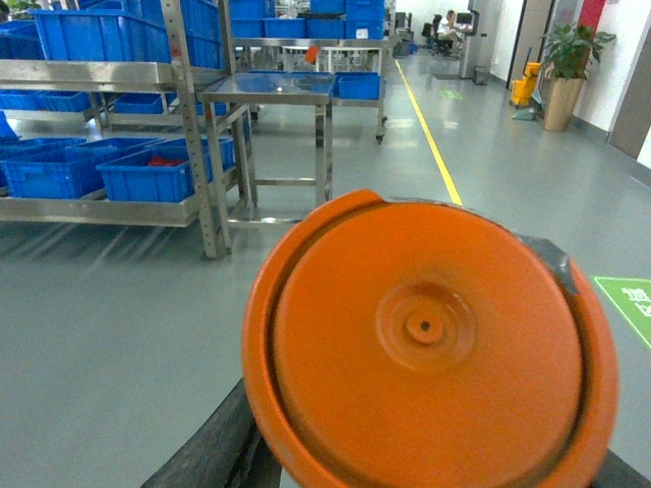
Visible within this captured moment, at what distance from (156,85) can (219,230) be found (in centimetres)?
82.4

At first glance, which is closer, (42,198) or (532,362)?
(532,362)

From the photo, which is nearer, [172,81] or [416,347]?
[416,347]

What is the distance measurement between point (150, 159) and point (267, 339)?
7.548 ft

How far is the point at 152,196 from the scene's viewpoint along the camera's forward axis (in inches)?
68.98

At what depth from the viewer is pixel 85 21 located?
1.398 m

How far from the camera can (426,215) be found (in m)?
0.072

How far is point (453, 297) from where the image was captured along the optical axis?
0.072 metres

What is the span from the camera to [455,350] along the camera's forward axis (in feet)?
0.234

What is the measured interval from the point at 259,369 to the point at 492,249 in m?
0.045

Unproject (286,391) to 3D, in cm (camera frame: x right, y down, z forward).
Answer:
(-0.8, 2.3, 6.8)

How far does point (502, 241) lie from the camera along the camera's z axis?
7.1 centimetres

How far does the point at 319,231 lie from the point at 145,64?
1.658 m

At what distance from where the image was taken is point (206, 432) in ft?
0.228

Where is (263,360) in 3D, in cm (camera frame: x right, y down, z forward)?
(-1.2, 1.8, 6.9)

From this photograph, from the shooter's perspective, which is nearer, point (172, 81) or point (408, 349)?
point (408, 349)

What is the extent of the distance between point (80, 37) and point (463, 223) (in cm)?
179.2

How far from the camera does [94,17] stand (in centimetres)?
138.7

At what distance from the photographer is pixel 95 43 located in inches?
56.14

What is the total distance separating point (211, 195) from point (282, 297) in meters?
2.087

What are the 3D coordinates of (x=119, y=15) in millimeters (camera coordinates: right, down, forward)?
(-720, -801, 1363)
